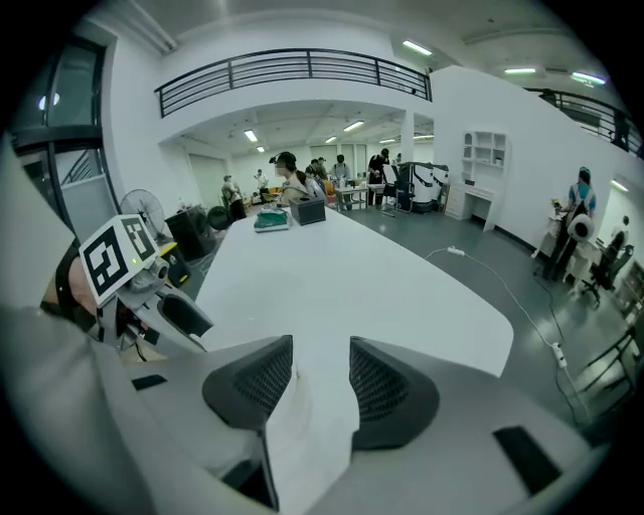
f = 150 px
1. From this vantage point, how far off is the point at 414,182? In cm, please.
Its depth is about 263.8 centimetres.
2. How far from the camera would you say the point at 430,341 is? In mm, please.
The depth is 198 millimetres.
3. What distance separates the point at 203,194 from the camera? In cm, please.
323.9 centimetres from the camera.
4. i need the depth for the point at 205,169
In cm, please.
339.7 centimetres, roughly.
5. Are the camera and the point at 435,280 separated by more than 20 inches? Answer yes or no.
no
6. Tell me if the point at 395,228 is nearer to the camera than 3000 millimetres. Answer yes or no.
yes
